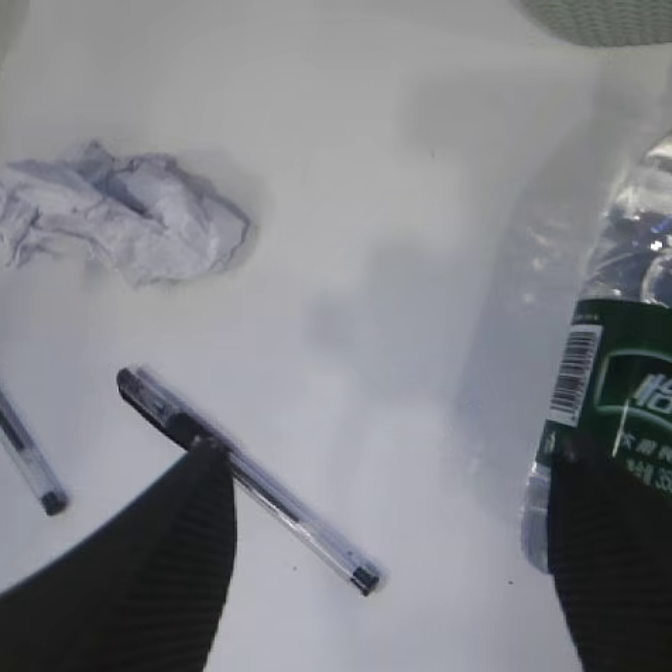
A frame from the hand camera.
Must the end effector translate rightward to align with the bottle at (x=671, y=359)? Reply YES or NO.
YES
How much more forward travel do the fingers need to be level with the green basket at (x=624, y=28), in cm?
18.1 centimeters
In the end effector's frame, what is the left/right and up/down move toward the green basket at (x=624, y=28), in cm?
9.3 centimeters to the right and 6.2 centimeters up
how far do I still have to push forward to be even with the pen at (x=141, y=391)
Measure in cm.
17.5 centimeters
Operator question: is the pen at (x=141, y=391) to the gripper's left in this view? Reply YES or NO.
YES
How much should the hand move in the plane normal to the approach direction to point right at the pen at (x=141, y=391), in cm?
10.8 centimeters to the left and 9.0 centimeters down
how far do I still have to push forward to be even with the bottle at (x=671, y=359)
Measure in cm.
7.0 centimeters
